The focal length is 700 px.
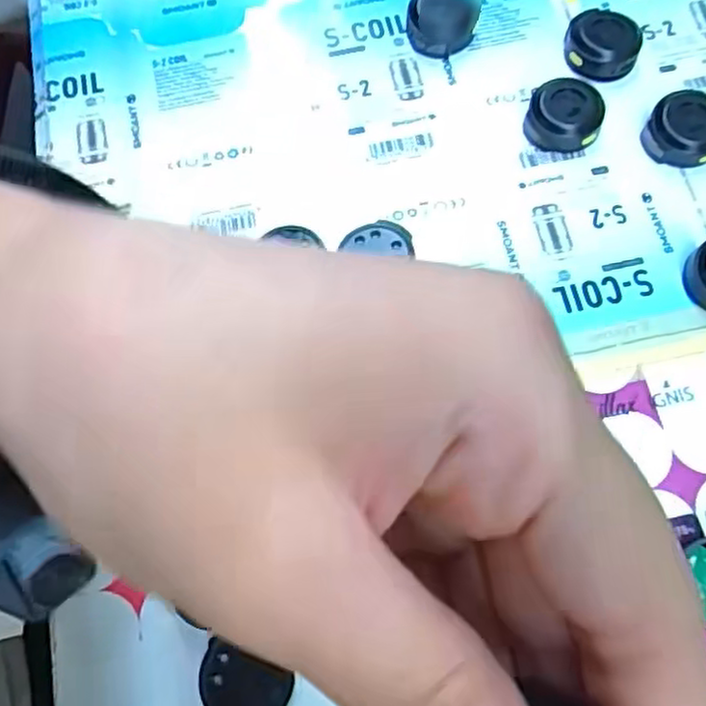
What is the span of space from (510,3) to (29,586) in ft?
0.975

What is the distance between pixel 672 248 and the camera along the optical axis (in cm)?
26.8

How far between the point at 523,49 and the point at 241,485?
0.918 feet

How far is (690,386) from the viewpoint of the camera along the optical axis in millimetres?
250

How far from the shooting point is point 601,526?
0.258ft

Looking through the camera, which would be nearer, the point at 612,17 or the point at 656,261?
the point at 656,261

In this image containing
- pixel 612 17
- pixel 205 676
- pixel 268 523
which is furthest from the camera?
pixel 612 17

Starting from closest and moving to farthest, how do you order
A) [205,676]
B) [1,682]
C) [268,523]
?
1. [268,523]
2. [205,676]
3. [1,682]

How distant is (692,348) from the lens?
0.254 metres

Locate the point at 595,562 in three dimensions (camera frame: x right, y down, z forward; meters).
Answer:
(0.028, 0.024, 0.080)

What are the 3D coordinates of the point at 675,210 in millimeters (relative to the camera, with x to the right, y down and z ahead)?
(127, -56, 273)

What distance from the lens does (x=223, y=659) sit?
0.229m

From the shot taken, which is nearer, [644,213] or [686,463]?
[686,463]

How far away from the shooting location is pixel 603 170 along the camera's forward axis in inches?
10.97

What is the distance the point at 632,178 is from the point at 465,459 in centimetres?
23.5

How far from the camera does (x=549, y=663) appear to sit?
0.314 feet

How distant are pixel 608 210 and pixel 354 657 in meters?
0.238

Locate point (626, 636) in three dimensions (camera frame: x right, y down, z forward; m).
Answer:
(0.032, 0.033, 0.082)

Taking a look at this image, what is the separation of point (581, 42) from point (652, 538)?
10.65 inches

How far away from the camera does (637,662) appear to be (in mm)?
82

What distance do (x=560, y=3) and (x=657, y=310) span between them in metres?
0.152

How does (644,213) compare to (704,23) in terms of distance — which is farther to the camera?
(704,23)

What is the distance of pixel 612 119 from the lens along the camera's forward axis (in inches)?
11.03
